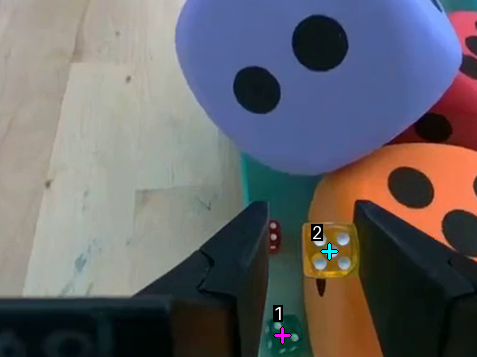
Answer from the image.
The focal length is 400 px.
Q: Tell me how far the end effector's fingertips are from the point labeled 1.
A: The gap is 3.7 inches.
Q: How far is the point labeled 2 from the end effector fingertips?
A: I estimate 0.5 inches.
